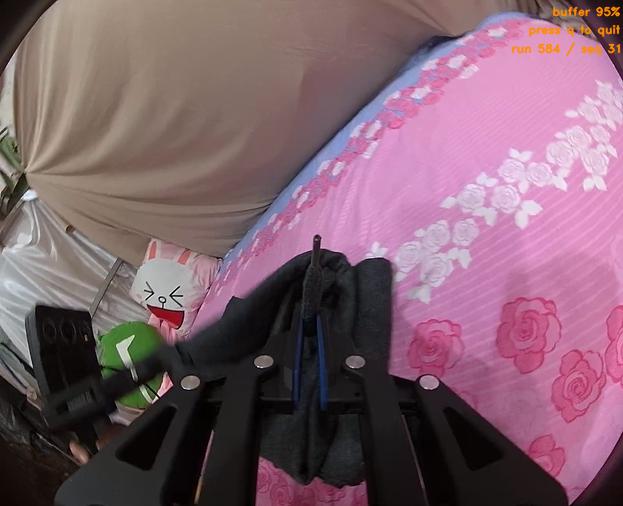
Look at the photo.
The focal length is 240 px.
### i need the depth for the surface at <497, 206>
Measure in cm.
~12.3cm.

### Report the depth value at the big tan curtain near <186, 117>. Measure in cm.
~39.1cm.

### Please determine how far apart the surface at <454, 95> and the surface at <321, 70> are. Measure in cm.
~25.0cm.

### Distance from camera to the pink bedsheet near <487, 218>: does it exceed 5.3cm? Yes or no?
Yes.

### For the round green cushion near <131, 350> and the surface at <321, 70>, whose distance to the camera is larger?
The round green cushion near <131, 350>.

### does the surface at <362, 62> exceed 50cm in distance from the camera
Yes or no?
No.

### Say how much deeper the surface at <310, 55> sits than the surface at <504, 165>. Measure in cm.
~18.2cm.

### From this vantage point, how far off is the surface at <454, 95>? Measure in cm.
~20.1cm.

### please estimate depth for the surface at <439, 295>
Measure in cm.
~13.7cm.

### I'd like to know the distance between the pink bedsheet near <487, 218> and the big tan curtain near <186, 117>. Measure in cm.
~52.9cm.

